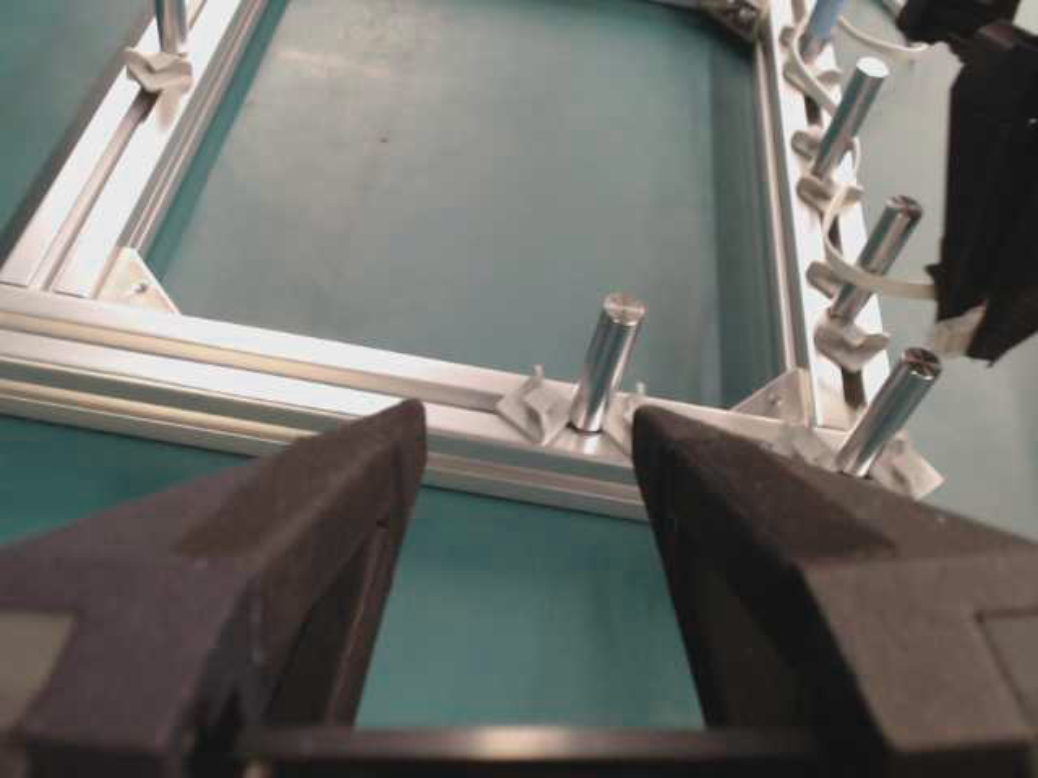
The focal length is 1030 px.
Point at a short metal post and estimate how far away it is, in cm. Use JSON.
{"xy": [621, 316], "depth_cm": 29.2}
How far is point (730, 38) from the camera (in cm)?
55.7
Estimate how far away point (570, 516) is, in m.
0.342
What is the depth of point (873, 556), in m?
0.079
